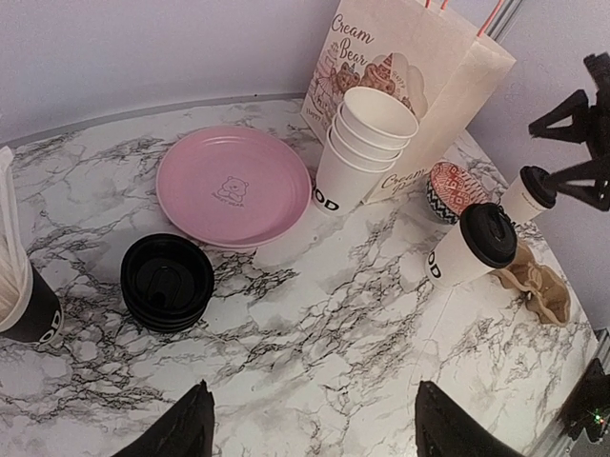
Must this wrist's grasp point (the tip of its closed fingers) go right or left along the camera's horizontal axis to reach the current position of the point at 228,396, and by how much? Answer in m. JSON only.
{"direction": "left", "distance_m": 0.083}

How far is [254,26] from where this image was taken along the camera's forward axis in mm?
426

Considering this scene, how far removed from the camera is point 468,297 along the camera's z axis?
433 millimetres

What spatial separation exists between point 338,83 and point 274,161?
148 mm

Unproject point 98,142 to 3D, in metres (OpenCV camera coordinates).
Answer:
(-0.315, -0.137, 0.393)

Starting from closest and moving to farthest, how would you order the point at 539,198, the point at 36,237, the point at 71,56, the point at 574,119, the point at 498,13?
the point at 574,119
the point at 36,237
the point at 71,56
the point at 539,198
the point at 498,13

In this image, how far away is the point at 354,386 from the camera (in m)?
0.326

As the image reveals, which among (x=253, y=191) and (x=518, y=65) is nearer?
(x=253, y=191)

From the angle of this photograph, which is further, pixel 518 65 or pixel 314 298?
pixel 518 65

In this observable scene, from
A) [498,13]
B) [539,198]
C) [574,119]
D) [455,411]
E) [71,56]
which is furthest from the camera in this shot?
[498,13]

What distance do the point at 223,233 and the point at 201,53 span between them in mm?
297

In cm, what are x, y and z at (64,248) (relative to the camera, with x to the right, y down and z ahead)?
(-29.4, 1.6, 30.6)

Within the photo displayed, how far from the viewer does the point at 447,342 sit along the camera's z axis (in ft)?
1.264

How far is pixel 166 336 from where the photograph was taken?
0.980 feet

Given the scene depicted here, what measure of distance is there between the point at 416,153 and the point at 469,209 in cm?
10.1

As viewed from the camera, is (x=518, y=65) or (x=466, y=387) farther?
(x=518, y=65)

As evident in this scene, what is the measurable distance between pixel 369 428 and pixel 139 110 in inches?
21.76

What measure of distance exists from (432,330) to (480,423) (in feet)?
0.491

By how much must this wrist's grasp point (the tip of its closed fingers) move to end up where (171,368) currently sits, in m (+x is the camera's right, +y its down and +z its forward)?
(-0.141, 0.082, 0.191)

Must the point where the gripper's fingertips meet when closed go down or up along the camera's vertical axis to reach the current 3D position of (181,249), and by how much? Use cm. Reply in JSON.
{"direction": "up", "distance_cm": 3.8}

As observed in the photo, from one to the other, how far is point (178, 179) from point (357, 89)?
248 millimetres

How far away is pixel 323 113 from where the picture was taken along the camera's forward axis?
1.570 feet

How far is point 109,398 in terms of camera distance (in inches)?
9.74

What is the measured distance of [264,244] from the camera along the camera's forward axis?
1.171ft

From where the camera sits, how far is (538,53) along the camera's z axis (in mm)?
531

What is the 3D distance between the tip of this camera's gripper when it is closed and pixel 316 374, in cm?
24.9

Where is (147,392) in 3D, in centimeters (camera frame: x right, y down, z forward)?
(-16.2, 15.6, 26.4)
